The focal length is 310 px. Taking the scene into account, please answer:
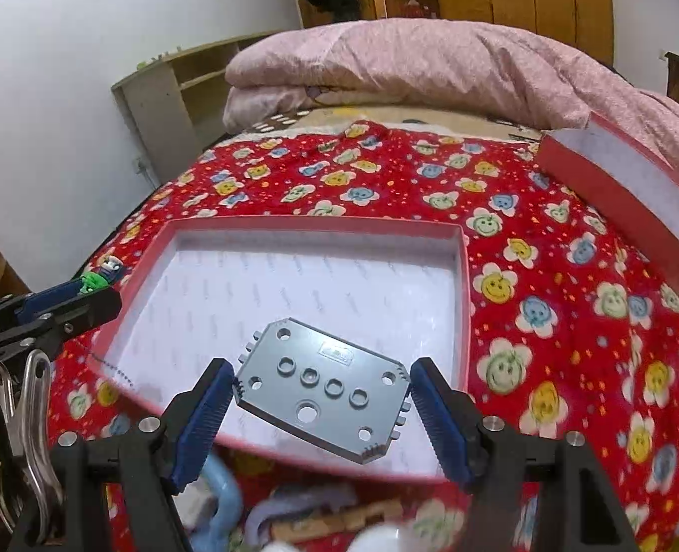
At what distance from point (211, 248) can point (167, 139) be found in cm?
126.8

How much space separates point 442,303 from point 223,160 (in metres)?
0.437

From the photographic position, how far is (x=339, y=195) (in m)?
0.322

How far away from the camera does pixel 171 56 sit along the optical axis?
0.871 metres

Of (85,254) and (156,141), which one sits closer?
(85,254)

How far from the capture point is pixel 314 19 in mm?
2361

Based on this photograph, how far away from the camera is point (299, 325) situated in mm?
122

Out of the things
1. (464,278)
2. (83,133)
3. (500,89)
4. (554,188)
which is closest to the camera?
(464,278)

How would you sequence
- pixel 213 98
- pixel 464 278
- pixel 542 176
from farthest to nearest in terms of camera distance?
pixel 213 98, pixel 542 176, pixel 464 278

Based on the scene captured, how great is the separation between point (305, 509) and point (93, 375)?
0.785 feet

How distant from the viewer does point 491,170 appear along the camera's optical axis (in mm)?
335

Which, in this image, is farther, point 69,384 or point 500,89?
point 500,89

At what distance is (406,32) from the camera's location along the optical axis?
1.839ft

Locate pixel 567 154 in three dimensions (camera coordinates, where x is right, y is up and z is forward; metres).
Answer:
(0.281, 0.148, 0.278)

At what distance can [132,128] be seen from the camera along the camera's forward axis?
3.701 ft

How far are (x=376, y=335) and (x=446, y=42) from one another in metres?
0.681

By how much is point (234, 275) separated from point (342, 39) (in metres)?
0.697

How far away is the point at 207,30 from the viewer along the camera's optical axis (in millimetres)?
1357

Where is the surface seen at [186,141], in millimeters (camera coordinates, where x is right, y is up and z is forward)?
(-680, 611, 1165)

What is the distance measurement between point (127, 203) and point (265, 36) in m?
1.282

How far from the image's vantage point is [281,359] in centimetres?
11.2

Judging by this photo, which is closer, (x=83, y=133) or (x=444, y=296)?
(x=444, y=296)

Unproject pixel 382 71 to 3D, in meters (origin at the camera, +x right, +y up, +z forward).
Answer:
(0.098, 0.442, 0.555)
